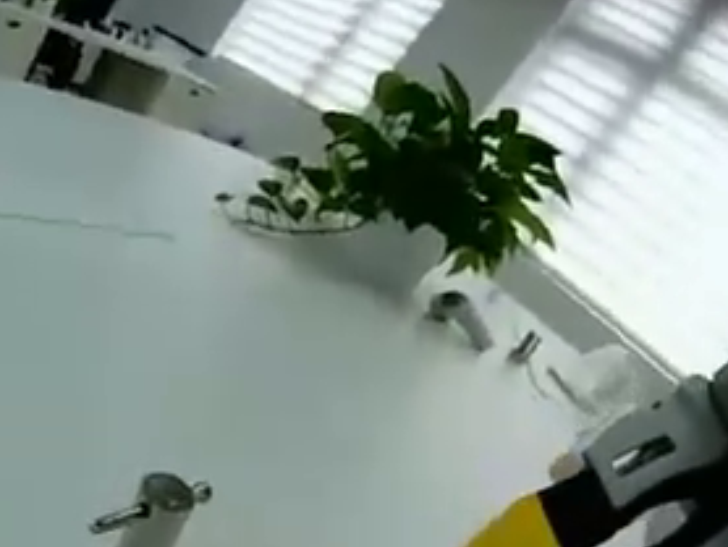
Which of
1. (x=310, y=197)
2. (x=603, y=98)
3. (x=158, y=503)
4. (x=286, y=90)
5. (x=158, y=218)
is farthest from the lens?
(x=286, y=90)

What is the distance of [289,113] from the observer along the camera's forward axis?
3.413 meters

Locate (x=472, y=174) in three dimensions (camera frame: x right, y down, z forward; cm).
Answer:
(16.0, -15.4, 81.9)

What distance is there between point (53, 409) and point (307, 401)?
0.671 feet

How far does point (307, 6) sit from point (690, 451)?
4.007 m

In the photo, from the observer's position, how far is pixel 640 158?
2.266m

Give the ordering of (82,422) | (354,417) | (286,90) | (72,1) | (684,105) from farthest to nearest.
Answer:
(286,90)
(72,1)
(684,105)
(354,417)
(82,422)

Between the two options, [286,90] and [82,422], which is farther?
[286,90]

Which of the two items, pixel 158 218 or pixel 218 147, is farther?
pixel 218 147

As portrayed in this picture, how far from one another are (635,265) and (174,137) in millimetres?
1944

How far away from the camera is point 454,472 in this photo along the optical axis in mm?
444

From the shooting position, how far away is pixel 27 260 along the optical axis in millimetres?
355

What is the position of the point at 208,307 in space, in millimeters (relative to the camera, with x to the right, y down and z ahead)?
(-132, 25, 459)

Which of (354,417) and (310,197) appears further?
(310,197)

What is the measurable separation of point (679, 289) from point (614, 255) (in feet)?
1.073

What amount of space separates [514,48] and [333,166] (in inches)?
89.03

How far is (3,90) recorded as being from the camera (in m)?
0.726

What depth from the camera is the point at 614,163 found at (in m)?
2.326

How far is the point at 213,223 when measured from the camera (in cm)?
67.4

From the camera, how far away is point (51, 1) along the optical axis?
2.529 meters

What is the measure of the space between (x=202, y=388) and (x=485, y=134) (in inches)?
26.47

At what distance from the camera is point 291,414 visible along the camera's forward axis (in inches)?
15.00

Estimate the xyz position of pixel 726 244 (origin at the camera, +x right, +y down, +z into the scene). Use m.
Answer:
(1.533, -0.208, 2.022)
